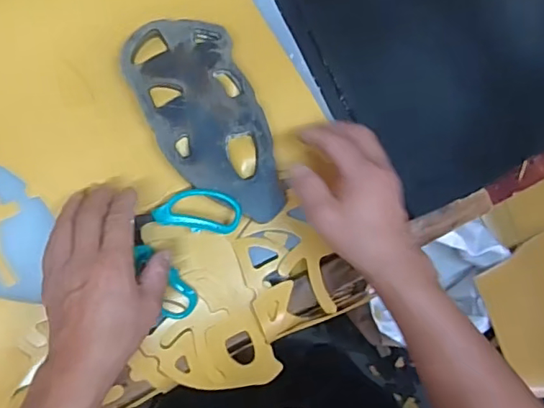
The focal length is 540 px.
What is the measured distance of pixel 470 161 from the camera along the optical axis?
61.9 centimetres

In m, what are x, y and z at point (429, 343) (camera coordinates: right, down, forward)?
(0.126, 0.112, 0.429)

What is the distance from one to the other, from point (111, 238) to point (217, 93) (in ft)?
0.619

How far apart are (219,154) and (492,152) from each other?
0.323 m

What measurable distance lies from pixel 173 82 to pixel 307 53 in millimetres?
158

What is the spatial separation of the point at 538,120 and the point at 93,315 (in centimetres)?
54.2

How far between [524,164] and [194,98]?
39.3 cm

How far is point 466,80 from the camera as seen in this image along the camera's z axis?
2.100 feet

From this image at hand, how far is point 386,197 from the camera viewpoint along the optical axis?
1.482 ft

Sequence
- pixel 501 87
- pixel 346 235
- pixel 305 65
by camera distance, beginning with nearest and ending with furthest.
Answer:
pixel 346 235
pixel 305 65
pixel 501 87

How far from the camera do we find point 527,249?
4.457 feet

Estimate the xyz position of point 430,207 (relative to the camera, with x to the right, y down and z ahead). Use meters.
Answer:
(0.176, 0.004, 0.596)

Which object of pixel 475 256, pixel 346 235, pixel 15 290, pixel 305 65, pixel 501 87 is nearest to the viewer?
pixel 346 235

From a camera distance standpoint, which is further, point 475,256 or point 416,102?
point 475,256

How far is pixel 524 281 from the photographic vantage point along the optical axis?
1370mm

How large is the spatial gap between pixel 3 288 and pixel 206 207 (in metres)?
0.211

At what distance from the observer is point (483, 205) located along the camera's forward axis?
0.600 metres

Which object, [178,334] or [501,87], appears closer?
[178,334]

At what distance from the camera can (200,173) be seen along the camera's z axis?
537mm

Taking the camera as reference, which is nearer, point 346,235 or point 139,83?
point 346,235

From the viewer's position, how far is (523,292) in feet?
4.485

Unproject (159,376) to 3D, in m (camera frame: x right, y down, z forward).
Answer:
(-0.113, 0.174, 0.539)

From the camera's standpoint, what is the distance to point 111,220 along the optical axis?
17.87 inches
